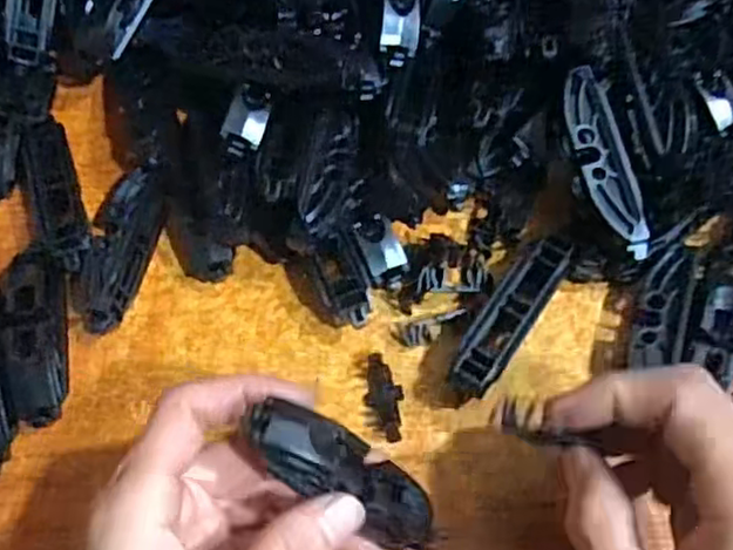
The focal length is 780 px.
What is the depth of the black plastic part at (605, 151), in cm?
30.1
